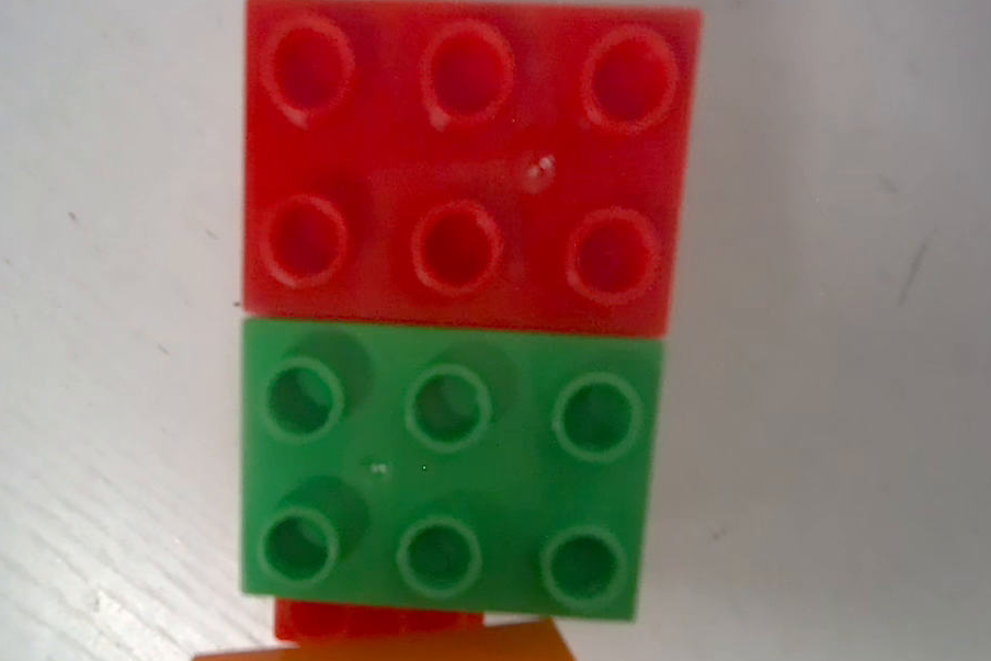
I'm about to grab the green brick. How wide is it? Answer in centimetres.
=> 2.9
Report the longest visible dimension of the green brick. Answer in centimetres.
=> 4.5
